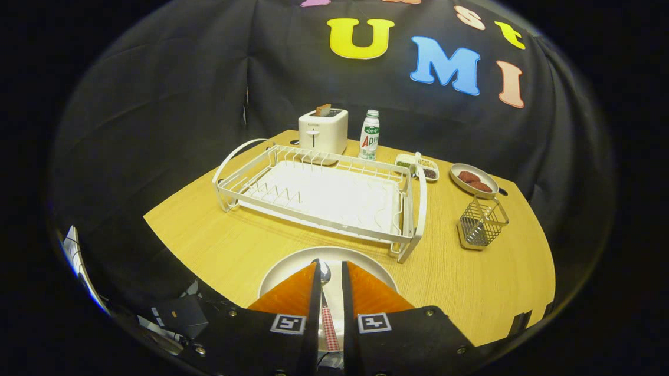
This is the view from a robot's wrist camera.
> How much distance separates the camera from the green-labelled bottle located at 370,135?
About 54.7 cm
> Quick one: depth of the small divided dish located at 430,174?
About 57.3 cm
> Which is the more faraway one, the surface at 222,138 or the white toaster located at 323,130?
The surface at 222,138
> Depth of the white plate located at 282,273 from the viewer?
About 24.9 cm
